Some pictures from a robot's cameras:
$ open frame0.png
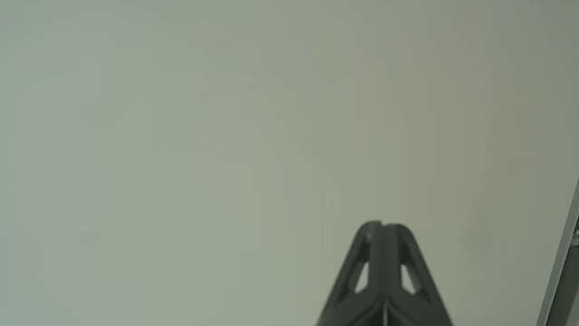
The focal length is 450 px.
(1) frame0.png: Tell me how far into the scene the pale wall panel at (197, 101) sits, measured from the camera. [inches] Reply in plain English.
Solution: Somewhere near 25.8 inches.
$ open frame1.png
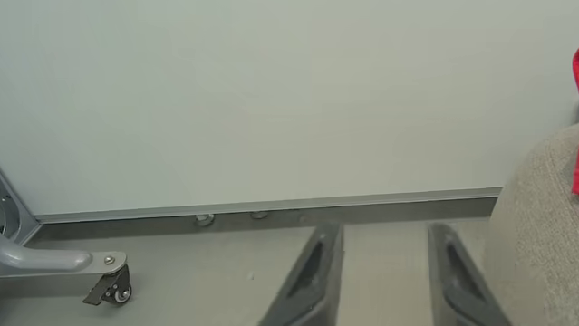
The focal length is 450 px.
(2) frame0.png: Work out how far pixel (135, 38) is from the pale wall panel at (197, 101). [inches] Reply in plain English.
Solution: Looks like 4.3 inches.
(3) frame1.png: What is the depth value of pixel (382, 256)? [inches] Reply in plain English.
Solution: Approximately 28.4 inches.
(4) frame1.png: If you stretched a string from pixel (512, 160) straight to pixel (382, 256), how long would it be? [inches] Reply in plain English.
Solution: 10.4 inches or so.
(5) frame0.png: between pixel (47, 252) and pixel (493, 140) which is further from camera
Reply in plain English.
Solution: Pixel (47, 252) is more distant.
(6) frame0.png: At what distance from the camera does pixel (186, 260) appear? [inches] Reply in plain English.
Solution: The camera is 30.2 inches from pixel (186, 260).
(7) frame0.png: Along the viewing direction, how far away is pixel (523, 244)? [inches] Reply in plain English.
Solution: Close to 28.6 inches.
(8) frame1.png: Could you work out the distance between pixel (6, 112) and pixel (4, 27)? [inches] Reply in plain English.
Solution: Around 5.6 inches, point to point.
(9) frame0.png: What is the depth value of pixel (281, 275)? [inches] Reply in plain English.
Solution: 30.6 inches or so.
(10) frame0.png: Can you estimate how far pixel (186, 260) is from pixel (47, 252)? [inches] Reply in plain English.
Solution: Looks like 8.4 inches.
